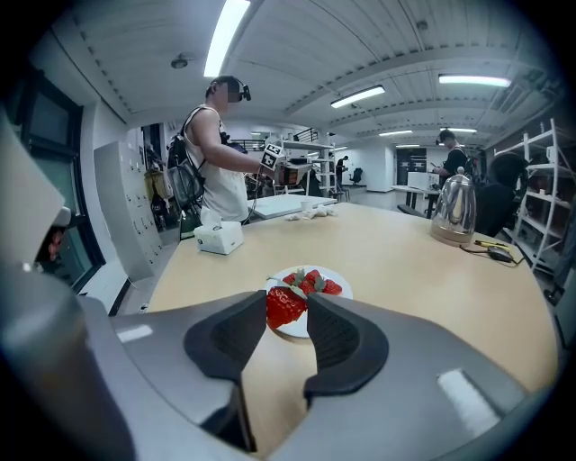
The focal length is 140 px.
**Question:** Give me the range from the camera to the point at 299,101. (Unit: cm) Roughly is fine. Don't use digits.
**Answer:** Two hundred fifty-four centimetres.

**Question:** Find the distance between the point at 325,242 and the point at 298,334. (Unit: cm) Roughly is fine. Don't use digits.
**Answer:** Twenty-eight centimetres.

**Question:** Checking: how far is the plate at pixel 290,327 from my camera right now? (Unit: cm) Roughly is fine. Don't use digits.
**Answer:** Sixteen centimetres.

